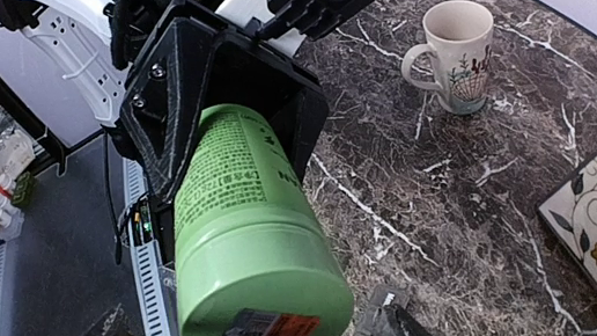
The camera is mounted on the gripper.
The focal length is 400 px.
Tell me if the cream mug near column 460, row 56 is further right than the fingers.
Yes.

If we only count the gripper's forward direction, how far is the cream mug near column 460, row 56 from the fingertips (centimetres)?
36.5 cm.

